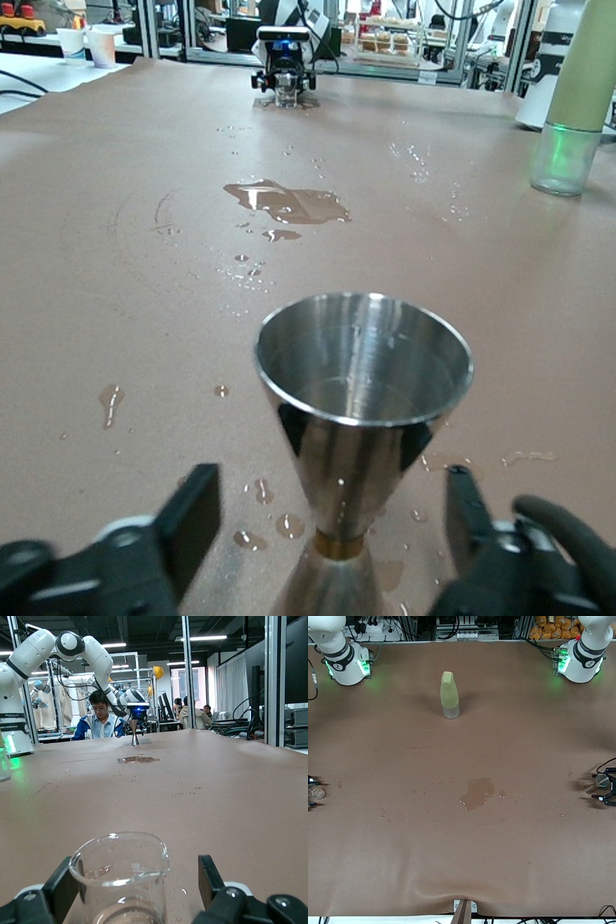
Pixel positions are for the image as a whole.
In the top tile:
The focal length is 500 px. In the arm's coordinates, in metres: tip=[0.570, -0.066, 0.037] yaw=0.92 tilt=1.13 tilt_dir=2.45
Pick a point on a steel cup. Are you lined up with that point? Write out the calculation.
Steel cup: pixel (363, 410)
Going straight down, the gripper lands at: (332, 501)
Gap right in the image ≈ 0.007 m
Gap up in the image ≈ -0.011 m (as if seen from straight overhead; perspective puts the point's pixel above the landing spot)
Image right, in the arm's axes = (cos(yaw), sin(yaw)) = (cos(0.92), sin(0.92)) = (0.606, 0.796)
Image up, in the arm's axes = (-sin(yaw), cos(yaw)) = (-0.796, 0.606)
Move = gap right × image right + gap up × image up = 0.007 × (0.606, 0.796) + (-0.011) × (-0.796, 0.606) = (0.013, -0.001) m
New position = tip + move = (0.570, -0.066) + (0.013, -0.001) = (0.583, -0.067) m
Distance to move = √(0.013² + (-0.001)²) = 0.013 m
Lined up (within 0.02 m)? 0.013 < 0.02, so yes
